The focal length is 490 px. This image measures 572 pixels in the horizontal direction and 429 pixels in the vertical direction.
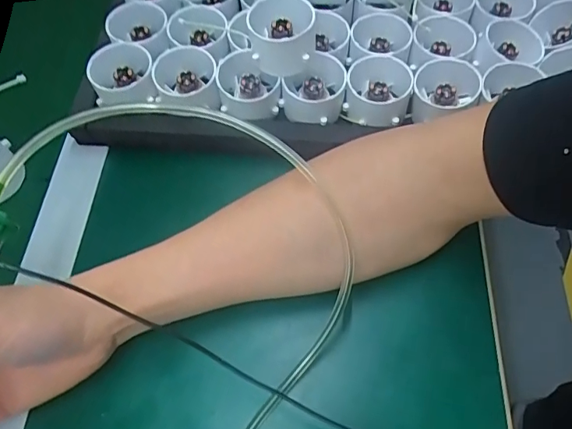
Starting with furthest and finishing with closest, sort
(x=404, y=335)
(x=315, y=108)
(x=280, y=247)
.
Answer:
1. (x=315, y=108)
2. (x=404, y=335)
3. (x=280, y=247)

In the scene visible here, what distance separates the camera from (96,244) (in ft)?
1.250

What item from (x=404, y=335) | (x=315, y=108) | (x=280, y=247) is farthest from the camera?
(x=315, y=108)

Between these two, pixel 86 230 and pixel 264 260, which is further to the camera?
pixel 86 230

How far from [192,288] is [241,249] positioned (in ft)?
0.132

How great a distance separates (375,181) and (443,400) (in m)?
0.143

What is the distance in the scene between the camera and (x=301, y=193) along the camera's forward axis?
30.0 centimetres

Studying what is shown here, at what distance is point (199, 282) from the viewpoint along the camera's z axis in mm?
299

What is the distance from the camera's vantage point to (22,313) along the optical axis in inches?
9.91

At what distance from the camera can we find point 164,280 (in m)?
0.297

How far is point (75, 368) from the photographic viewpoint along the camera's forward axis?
29.5 cm

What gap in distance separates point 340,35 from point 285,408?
0.298 m

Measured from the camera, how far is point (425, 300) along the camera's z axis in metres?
0.330

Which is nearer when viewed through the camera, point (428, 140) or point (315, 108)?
point (428, 140)

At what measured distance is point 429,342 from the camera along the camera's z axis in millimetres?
322

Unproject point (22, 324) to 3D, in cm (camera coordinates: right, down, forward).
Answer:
(-13.4, 5.6, 25.0)

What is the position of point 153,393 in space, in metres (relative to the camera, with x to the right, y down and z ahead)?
(-0.084, 0.114, 0.311)

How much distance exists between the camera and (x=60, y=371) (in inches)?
11.50

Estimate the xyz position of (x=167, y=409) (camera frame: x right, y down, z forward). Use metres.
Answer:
(-0.076, 0.124, 0.311)

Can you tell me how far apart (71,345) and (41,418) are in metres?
0.066

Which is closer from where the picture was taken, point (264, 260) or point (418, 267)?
point (264, 260)

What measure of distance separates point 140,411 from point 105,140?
0.217 meters

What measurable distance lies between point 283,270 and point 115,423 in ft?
0.476
